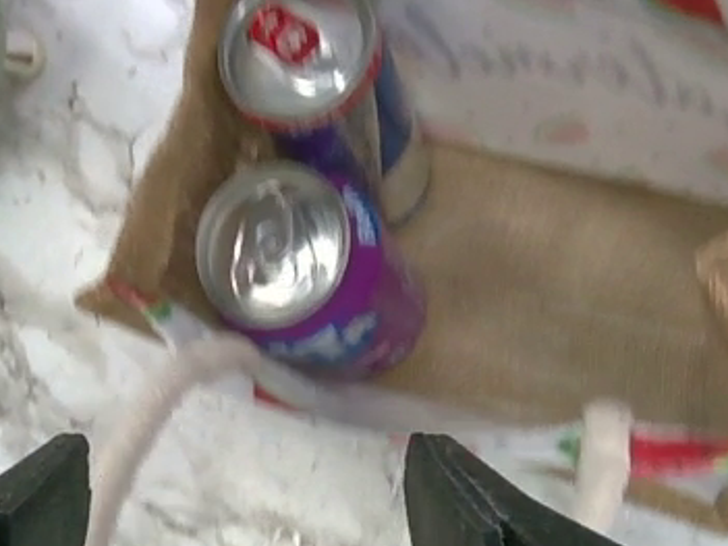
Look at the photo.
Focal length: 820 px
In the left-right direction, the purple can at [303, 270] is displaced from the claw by 1.4 centimetres to the right.
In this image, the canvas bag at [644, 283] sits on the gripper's right.
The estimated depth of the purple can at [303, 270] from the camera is 26.4 centimetres.
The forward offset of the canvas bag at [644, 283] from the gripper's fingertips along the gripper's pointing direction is 14.8 centimetres.
